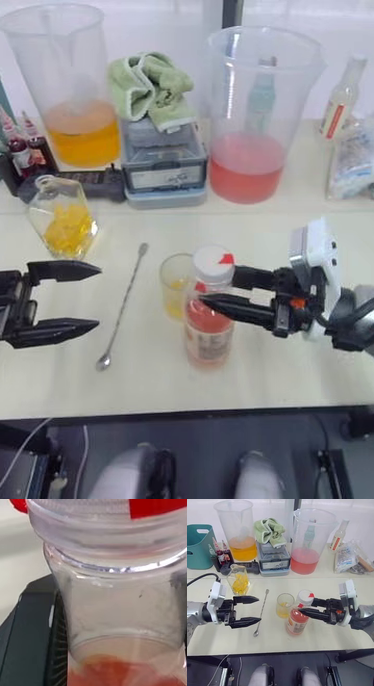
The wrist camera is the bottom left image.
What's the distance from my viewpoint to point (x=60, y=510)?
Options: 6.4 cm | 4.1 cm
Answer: 6.4 cm
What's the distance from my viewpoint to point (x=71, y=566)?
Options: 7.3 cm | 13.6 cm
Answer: 7.3 cm
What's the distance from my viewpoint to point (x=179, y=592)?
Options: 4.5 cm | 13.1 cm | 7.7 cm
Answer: 7.7 cm
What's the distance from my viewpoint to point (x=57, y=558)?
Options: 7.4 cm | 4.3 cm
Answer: 7.4 cm
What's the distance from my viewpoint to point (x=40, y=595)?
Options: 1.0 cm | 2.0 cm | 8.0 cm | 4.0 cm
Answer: 8.0 cm
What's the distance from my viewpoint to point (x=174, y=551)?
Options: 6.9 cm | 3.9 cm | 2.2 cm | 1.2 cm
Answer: 6.9 cm
